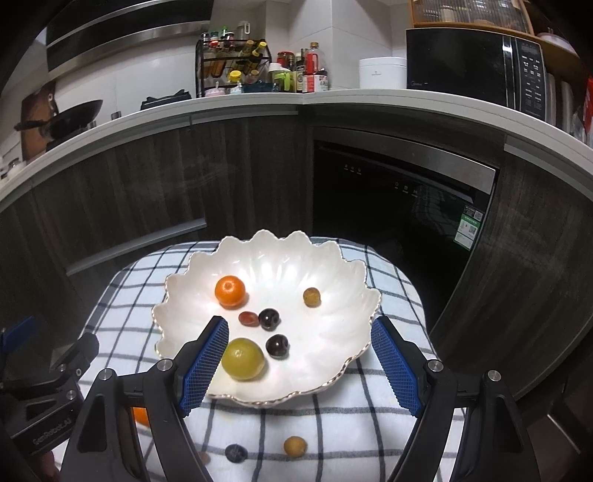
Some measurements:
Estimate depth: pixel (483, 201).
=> That's 317 mm.
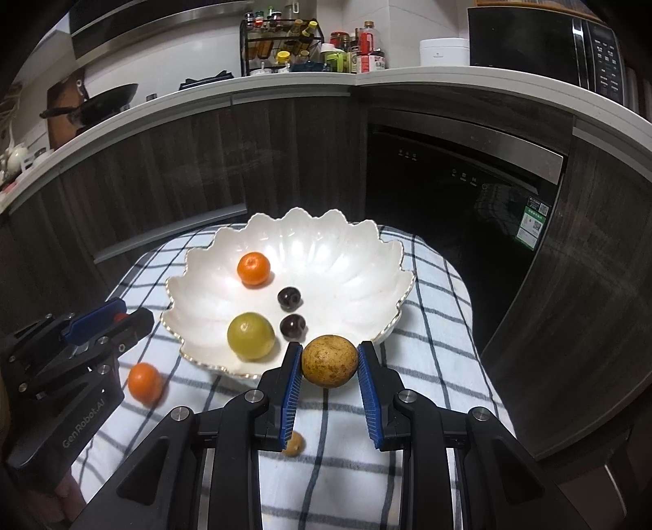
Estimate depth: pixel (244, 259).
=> That's 327 mm.
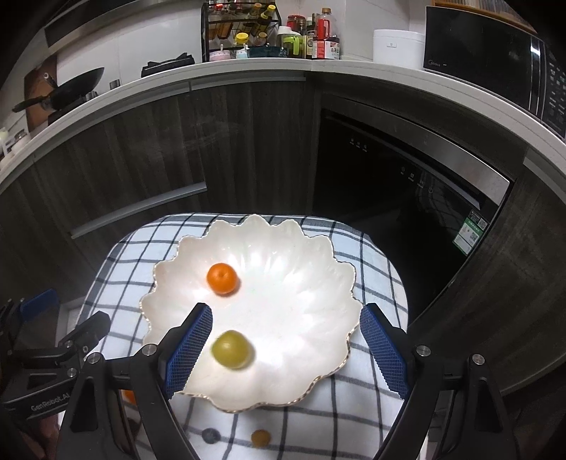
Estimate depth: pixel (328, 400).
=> That's 214 mm.
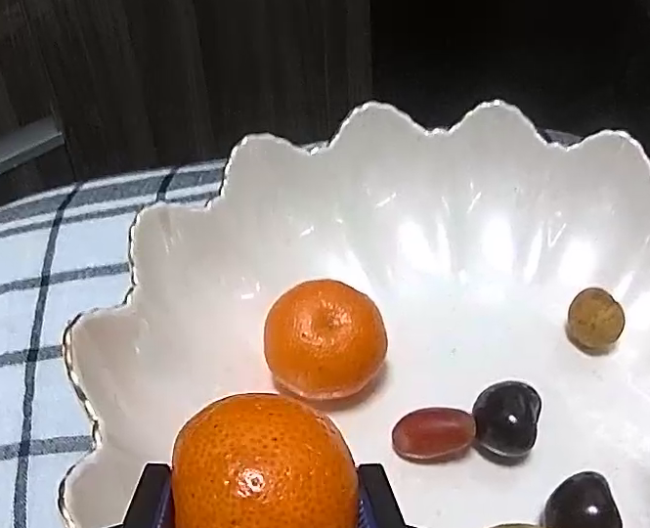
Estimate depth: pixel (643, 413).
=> That's 224 mm.
